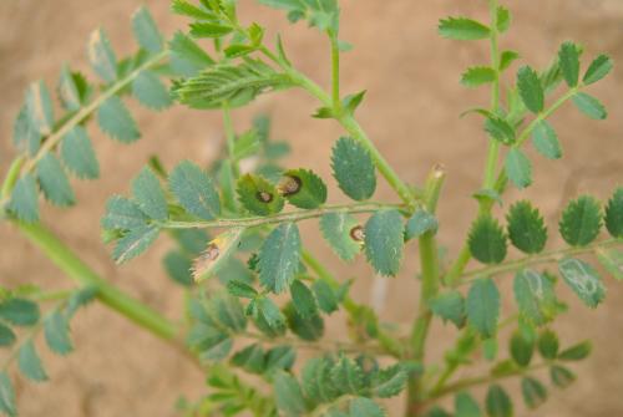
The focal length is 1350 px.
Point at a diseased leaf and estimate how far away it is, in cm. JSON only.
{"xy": [385, 242], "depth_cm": 24.6}
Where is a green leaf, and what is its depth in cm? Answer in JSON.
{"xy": [229, 85], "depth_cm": 24.3}
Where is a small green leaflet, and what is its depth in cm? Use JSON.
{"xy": [279, 258], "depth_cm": 24.6}
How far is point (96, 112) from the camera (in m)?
0.309
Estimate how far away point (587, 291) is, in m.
0.255
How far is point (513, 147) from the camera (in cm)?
25.5
